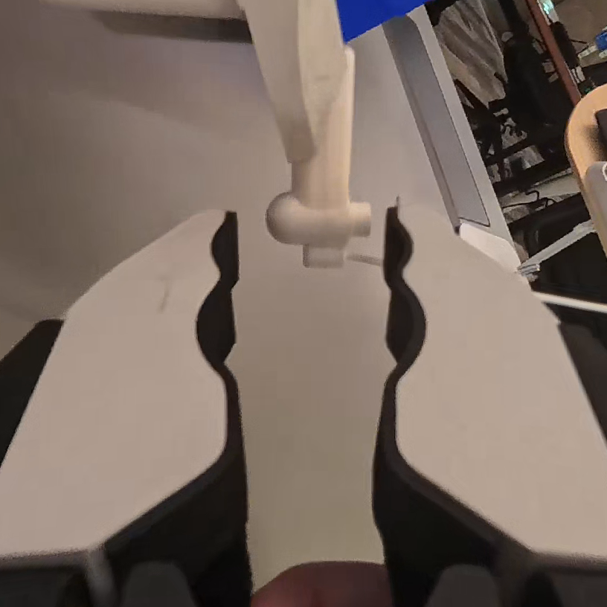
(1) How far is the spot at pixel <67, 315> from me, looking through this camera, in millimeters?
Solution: I'd estimate 94 mm.
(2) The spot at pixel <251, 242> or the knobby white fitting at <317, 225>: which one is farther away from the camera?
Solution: Probably the spot at pixel <251, 242>.
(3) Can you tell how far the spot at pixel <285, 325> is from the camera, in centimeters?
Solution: The camera is 28.1 cm from the spot at pixel <285, 325>.
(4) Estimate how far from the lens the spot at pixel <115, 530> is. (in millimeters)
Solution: Close to 66 mm.
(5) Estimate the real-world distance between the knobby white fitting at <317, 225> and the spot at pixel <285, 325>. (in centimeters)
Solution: I'd say 15.6 cm.
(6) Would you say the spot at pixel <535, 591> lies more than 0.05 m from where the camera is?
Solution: Yes.
